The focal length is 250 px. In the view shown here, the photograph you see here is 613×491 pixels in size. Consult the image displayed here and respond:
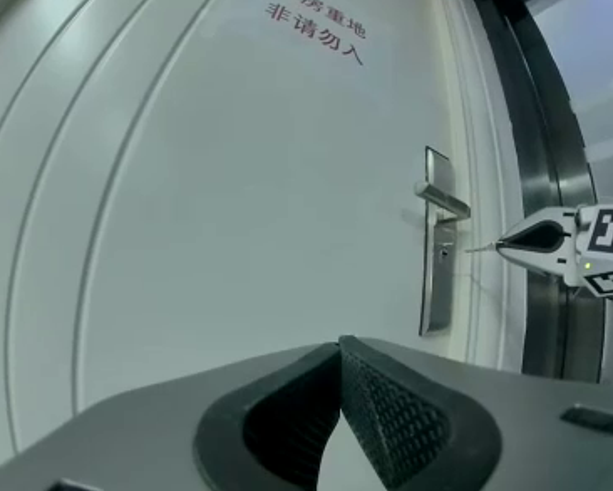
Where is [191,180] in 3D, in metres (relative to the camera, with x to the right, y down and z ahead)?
(-0.122, -0.066, 0.251)

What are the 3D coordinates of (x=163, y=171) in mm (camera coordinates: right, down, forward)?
(-149, -73, 239)

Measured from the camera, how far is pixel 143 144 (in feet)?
0.756

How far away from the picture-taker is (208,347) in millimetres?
247

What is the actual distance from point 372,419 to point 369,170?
326mm

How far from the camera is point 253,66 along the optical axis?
0.284 m

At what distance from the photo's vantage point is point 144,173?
0.758 feet

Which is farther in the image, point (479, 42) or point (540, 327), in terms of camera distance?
point (479, 42)

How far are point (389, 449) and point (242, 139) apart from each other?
0.298 m

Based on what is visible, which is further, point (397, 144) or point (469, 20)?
point (469, 20)

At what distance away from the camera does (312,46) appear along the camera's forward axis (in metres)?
0.325

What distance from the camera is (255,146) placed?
0.282m

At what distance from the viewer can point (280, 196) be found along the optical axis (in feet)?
0.955

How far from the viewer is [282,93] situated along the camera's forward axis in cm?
30.0

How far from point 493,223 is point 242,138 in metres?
0.468

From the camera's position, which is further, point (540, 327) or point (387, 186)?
point (540, 327)

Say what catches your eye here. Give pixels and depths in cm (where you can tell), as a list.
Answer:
- lock plate [436, 265]: 38.4 cm
- key [488, 247]

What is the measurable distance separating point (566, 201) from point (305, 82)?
0.791 metres
